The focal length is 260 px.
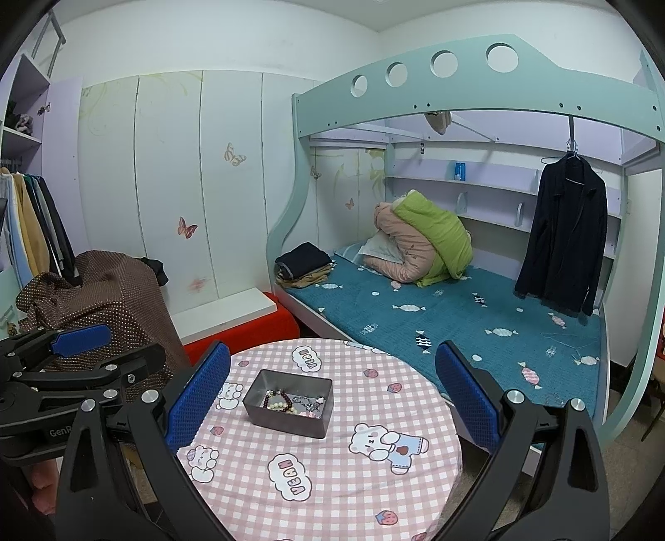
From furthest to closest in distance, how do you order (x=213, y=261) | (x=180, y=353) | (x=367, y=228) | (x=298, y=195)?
1. (x=367, y=228)
2. (x=298, y=195)
3. (x=213, y=261)
4. (x=180, y=353)

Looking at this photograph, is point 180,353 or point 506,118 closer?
point 180,353

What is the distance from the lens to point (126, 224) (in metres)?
1.058

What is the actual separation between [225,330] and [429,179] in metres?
1.723

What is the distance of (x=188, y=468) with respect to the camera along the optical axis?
28.8 centimetres

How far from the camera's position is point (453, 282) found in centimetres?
152.0

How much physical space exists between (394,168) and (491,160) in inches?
34.62

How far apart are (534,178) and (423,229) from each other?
2.783ft

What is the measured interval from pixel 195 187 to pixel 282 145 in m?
0.615

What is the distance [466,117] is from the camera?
4.579ft

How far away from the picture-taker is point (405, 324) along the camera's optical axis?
3.765 ft

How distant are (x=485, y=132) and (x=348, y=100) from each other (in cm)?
84.0

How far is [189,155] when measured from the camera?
3.855 feet

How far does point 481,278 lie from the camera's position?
60.49 inches

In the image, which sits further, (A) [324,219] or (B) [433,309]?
(A) [324,219]

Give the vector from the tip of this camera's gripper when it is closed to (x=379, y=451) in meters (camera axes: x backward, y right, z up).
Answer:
(-0.214, 0.078, -0.262)

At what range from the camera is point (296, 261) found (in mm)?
1566

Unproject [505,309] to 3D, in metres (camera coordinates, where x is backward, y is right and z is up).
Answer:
(-1.154, 0.941, -0.212)

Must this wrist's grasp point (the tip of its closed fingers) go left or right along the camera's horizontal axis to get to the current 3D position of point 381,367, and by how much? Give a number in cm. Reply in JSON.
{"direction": "right", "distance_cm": 11.1}

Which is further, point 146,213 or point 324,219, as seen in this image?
point 324,219

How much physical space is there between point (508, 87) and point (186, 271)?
1.752 m

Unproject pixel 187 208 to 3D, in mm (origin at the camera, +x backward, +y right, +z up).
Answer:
(-1266, -823, 353)

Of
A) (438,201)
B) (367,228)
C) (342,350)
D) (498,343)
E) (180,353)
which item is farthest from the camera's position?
(367,228)

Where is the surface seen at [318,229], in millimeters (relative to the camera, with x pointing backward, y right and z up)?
(-1856, -97, 300)

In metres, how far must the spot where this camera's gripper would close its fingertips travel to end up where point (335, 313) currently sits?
1.157

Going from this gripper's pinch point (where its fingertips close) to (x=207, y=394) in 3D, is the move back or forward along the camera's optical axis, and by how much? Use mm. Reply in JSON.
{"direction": "back", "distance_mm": 45}

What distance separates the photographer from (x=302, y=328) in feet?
5.247
